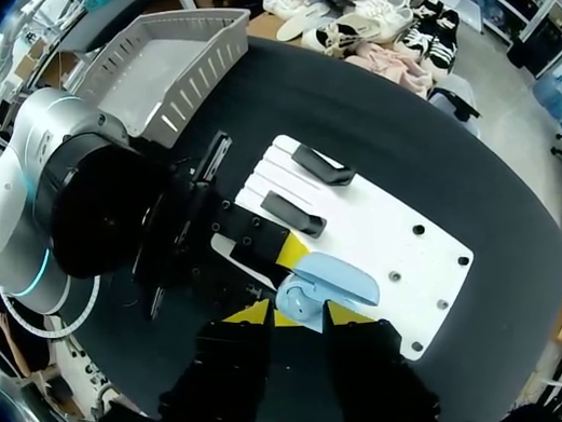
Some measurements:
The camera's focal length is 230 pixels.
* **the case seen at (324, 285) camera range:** 11.1 centimeters
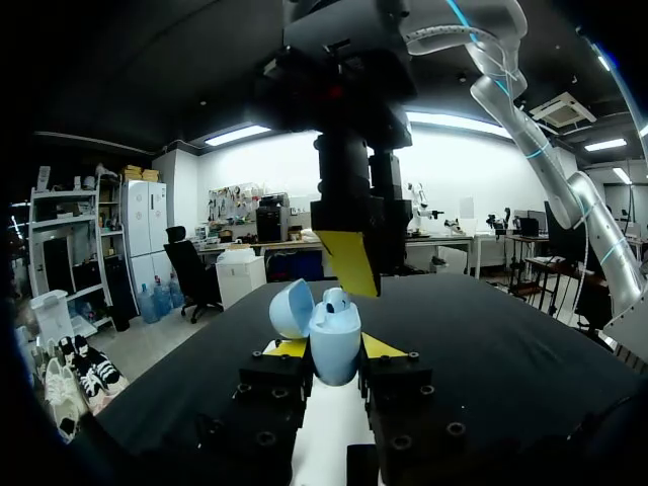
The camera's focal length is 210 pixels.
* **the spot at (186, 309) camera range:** 230.2 centimeters
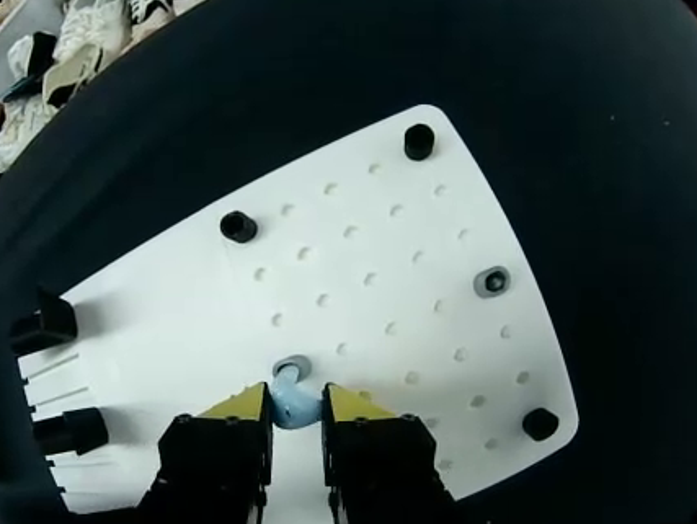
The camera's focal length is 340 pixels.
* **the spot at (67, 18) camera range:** 42.8 centimeters
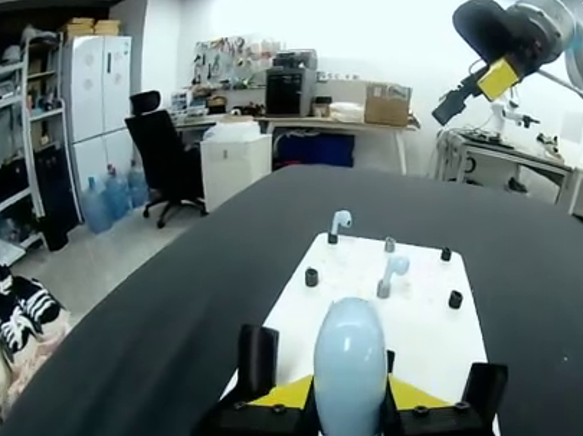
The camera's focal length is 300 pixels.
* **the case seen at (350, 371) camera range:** 8.1 centimeters
